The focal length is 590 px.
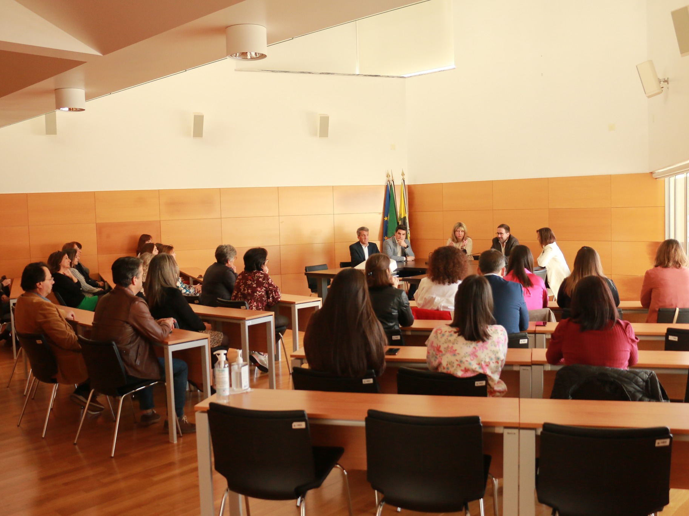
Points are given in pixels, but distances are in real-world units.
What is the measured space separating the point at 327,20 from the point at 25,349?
3500mm

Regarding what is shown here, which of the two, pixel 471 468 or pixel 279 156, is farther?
pixel 279 156

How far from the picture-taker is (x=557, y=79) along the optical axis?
983 centimetres

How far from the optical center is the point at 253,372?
597 centimetres

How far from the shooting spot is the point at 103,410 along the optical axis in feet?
16.7

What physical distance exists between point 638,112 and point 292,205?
5.77 meters

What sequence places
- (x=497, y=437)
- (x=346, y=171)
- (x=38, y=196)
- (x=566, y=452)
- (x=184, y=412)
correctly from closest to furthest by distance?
(x=566, y=452)
(x=497, y=437)
(x=184, y=412)
(x=38, y=196)
(x=346, y=171)

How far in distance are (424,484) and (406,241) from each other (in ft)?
26.7

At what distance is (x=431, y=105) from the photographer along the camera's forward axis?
1107cm

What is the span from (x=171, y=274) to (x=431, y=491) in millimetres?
3222

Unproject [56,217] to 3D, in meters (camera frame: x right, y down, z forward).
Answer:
(-4.44, -0.63, 9.00)

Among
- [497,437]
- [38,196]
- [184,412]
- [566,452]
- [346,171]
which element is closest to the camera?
[566,452]

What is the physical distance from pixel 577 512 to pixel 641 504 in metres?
0.23

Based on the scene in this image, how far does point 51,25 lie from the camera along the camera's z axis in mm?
2821

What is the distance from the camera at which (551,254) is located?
25.2 ft

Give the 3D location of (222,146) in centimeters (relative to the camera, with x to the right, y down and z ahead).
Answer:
(-208, -190, 994)

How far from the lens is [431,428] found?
2.31 metres

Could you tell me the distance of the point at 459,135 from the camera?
10811mm

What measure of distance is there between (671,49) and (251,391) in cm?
725

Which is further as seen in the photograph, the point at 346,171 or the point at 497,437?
the point at 346,171

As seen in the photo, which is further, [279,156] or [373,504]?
[279,156]

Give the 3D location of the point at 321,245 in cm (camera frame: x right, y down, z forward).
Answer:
(-43, -24, 1077)

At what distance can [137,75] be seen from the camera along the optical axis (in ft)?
12.5
